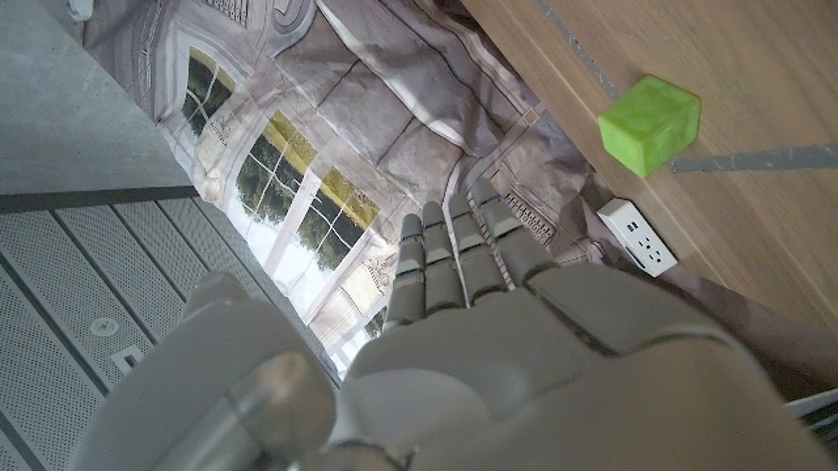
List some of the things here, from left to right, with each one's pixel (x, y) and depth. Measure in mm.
1. white power outlet: [622, 219], 542 mm
2. green cube: [656, 119], 259 mm

